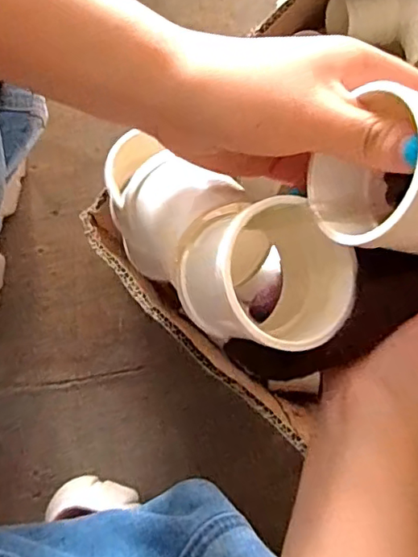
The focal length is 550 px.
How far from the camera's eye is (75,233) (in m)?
0.71

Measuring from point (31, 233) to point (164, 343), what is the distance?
0.745ft

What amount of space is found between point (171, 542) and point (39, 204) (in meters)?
0.49

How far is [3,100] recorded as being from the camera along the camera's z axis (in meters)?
0.34

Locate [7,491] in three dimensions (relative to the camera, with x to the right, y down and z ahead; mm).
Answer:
(-240, 241, 687)

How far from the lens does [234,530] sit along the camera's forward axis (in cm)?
33.5

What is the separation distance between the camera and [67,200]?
2.354ft

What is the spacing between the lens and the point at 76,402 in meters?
0.70

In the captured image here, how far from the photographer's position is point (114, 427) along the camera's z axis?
0.70 metres

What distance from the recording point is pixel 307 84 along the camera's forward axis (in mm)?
191

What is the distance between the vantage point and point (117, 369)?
27.62 inches

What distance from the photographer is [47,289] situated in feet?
2.29

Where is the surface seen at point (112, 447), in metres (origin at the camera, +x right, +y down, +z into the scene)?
(-0.118, 0.193, 0.693)

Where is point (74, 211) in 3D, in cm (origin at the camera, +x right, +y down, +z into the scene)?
(-18.0, -9.5, 71.4)
